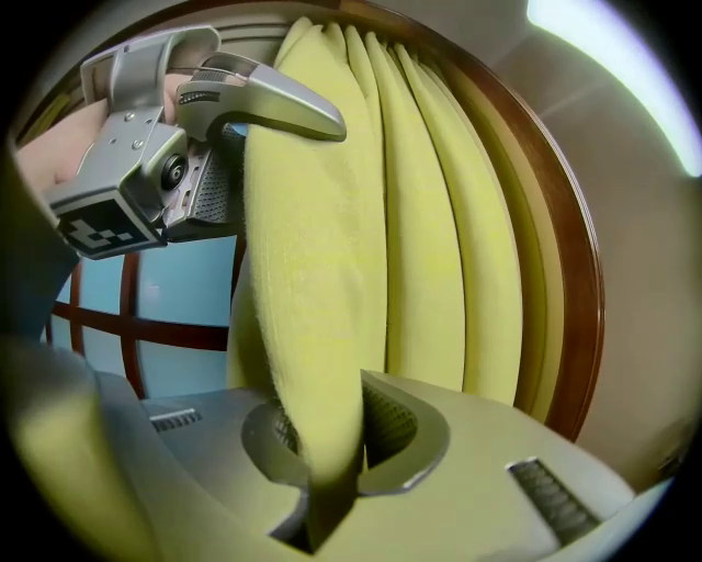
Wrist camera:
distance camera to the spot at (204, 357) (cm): 20.5
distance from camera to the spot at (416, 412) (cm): 5.6
